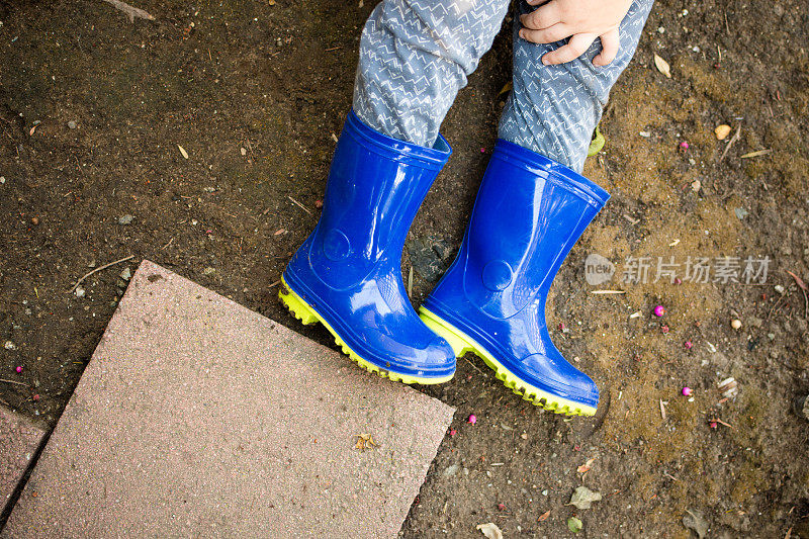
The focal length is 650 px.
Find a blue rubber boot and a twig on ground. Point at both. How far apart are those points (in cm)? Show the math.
Blue rubber boot: pixel (518, 277), depth ≈ 51.4 cm
Twig on ground: pixel (97, 271), depth ≈ 52.9 cm
Offset in the image plane ≈ 33.8 cm
Depth offset = 52.9 - 51.4 = 1.5 cm
Straight-line distance = sqrt(offset in the image plane^2 + depth offset^2) = sqrt(33.8^2 + 1.5^2) = 33.8 cm
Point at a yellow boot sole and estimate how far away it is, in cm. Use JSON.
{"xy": [502, 370], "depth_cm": 51.9}
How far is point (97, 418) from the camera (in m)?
0.514
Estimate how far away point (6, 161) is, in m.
0.529
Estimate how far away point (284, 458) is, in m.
0.526
